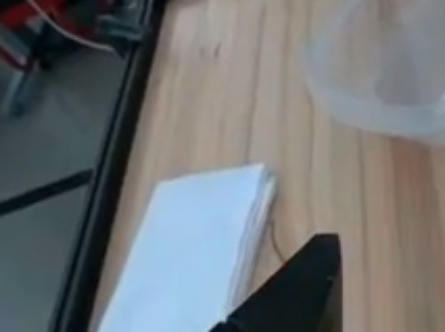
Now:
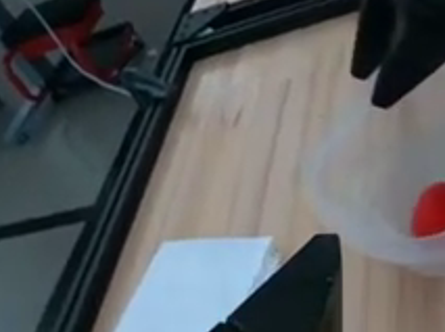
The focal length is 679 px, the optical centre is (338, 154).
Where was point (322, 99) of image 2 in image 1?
[300, 17]
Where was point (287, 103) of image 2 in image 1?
[264, 29]
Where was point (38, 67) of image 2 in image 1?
[21, 36]
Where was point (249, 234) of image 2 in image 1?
[240, 163]
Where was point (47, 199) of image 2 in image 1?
[51, 166]
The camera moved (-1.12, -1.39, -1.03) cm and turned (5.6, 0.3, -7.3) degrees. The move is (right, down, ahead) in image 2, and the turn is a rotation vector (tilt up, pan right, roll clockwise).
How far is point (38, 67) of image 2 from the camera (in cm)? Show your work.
In image 1: (21, 36)
Lens distortion: small
Without the rotation = (21, 36) rotated by (-5.6, -0.3, 7.3) degrees = (35, 64)
Shift in x = 35 - 38 = -3 px, too small to triangulate
Estimated depth ≈ 280.2 cm
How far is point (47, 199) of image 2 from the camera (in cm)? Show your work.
In image 1: (51, 166)
Lens distortion: small
Without the rotation = (51, 166) rotated by (-5.6, -0.3, 7.3) degrees = (42, 195)
Shift in x = 42 - 47 = -5 px, too small to triangulate
Estimated depth ≈ 230.3 cm
